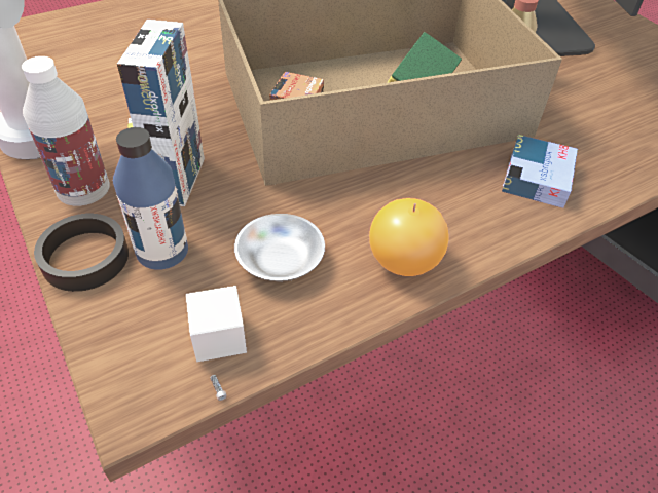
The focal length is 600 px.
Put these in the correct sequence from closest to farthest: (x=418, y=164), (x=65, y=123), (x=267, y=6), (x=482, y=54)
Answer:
(x=65, y=123)
(x=418, y=164)
(x=267, y=6)
(x=482, y=54)

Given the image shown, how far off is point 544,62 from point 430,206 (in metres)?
0.266

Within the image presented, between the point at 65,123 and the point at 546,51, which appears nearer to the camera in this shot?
the point at 65,123

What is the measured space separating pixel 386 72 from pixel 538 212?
0.339 m

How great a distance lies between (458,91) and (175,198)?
36.3 centimetres

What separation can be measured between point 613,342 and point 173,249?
4.441 ft

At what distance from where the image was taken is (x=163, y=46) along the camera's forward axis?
23.75 inches

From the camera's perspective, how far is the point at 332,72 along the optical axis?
0.917m

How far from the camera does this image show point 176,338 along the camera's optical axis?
594mm

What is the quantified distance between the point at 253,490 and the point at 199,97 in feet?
2.850

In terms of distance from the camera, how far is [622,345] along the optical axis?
62.71 inches

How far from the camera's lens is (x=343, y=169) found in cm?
76.7

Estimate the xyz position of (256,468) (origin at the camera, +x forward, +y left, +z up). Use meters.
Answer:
(1.342, 0.162, -0.496)

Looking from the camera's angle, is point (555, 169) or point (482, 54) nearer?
point (555, 169)

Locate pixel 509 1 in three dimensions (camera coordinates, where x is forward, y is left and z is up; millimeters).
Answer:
(1026, -308, 418)

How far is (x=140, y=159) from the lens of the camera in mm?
559

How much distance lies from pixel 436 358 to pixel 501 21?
0.929 metres

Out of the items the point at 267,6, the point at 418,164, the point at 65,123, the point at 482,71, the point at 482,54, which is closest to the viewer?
the point at 65,123

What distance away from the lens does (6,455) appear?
1.343 metres

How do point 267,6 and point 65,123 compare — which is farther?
point 267,6

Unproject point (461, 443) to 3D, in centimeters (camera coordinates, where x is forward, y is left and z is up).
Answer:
(139.7, -30.7, -45.7)

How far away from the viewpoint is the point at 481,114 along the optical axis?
76.9 centimetres

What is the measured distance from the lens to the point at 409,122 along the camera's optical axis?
0.742 meters
